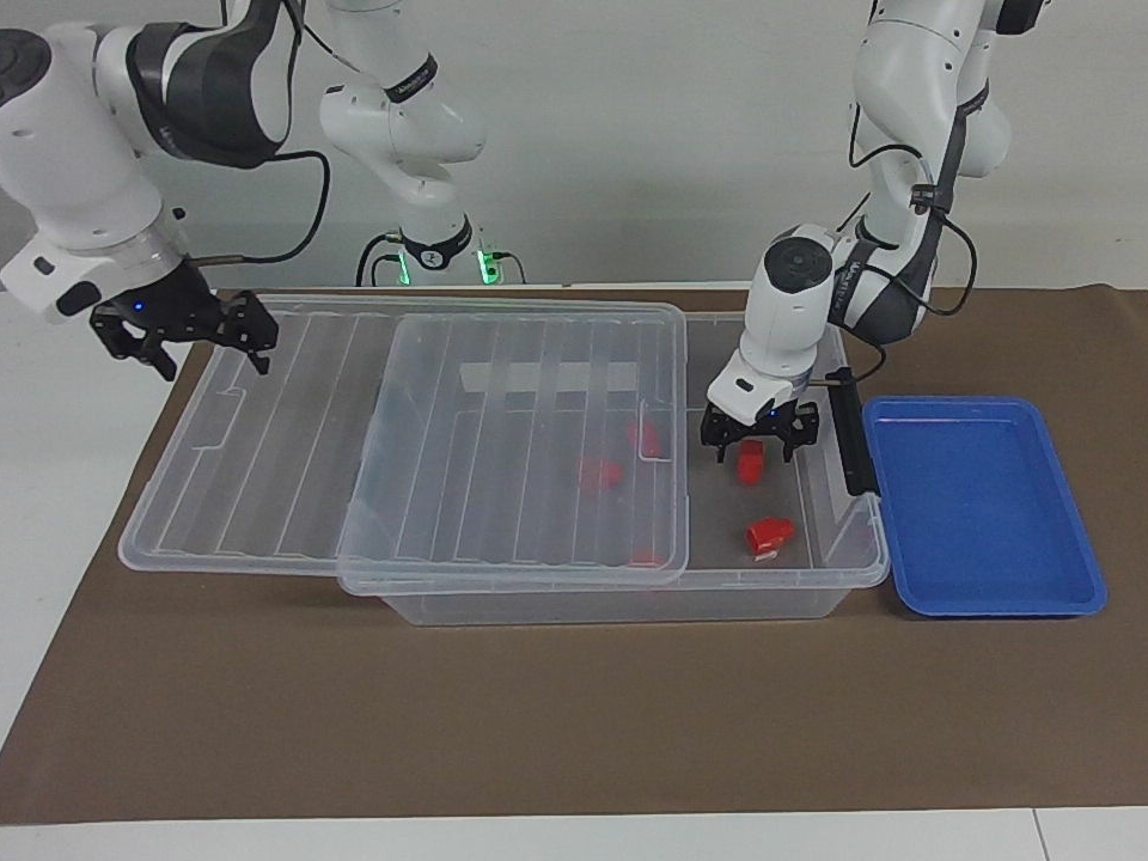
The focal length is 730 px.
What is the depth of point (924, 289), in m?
0.784
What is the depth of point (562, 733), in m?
0.832
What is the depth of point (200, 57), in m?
0.548
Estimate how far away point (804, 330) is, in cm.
75.8
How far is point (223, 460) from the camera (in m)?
0.817
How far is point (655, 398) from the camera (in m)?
0.879
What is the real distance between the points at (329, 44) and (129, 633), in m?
0.804
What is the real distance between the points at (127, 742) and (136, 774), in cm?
4.0
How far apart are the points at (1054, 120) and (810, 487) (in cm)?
127.8
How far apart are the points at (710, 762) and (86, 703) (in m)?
0.712
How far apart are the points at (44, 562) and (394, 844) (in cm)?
59.7
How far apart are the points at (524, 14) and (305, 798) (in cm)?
141.2
